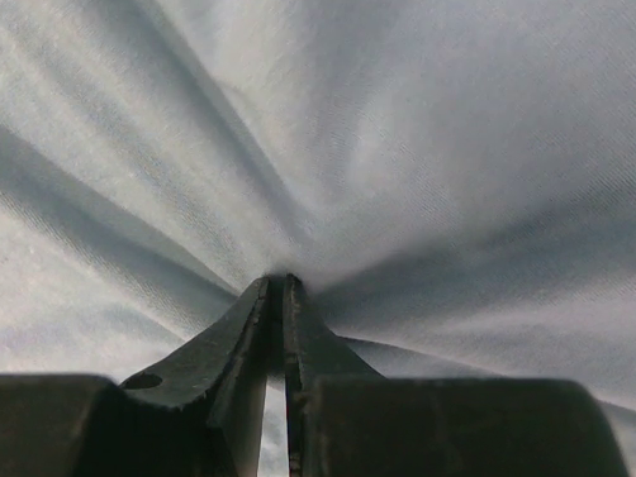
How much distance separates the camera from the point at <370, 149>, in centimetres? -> ~11.9cm
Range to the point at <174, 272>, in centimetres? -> ~15.4cm
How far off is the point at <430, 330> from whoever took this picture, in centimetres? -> ~15.6cm
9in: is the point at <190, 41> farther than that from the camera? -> nope
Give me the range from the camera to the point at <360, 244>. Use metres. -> ~0.136m
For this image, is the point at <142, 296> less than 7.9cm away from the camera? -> nope
